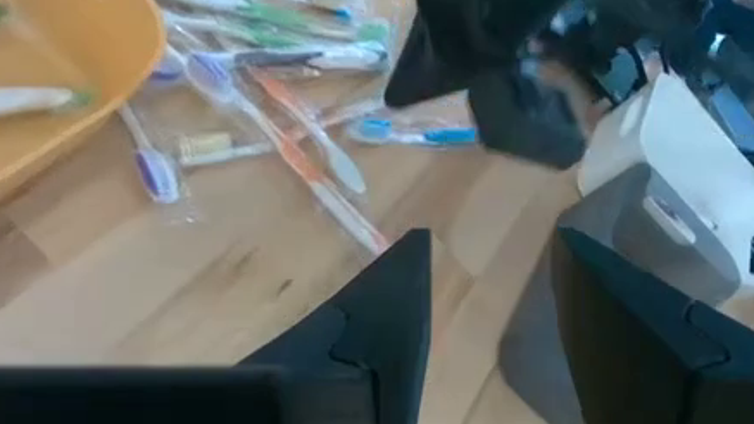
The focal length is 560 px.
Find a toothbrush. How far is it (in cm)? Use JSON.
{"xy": [345, 169], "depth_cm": 37.0}
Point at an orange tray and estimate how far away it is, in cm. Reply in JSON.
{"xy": [76, 38], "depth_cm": 27.8}
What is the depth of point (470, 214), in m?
0.422
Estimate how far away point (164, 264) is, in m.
0.283
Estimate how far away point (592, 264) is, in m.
0.087
